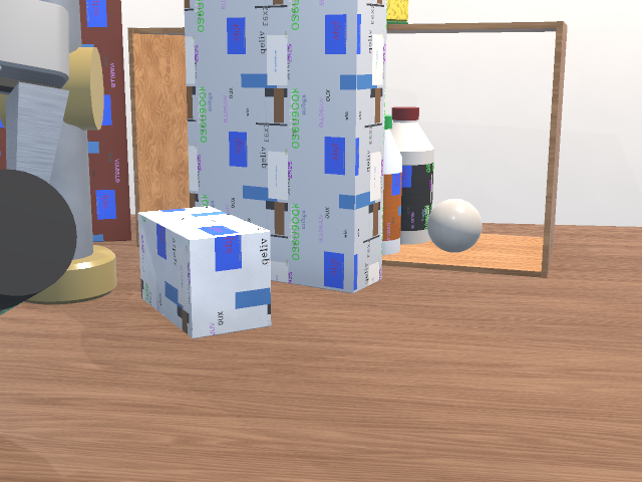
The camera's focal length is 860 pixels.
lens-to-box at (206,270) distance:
65.0cm
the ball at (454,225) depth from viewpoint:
88.8cm
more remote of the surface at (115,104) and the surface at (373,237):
the surface at (115,104)
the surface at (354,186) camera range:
76.1cm
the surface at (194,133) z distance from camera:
83.8cm
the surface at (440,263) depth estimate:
87.3cm
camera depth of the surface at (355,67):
74.0cm
